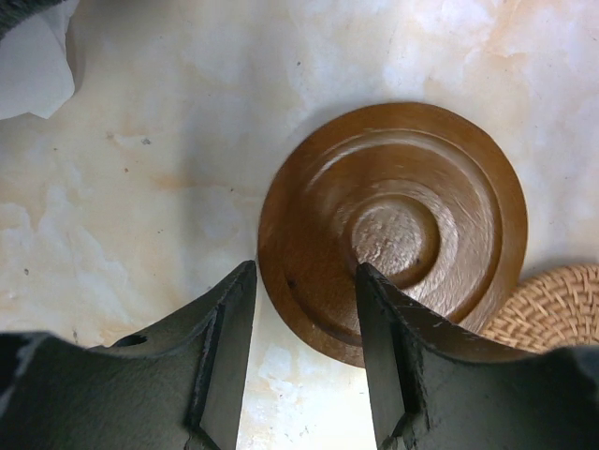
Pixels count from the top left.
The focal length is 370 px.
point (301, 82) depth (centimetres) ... 14
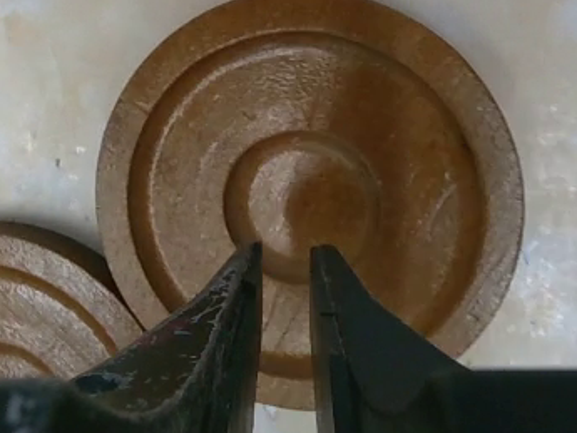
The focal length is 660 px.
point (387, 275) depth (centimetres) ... 17
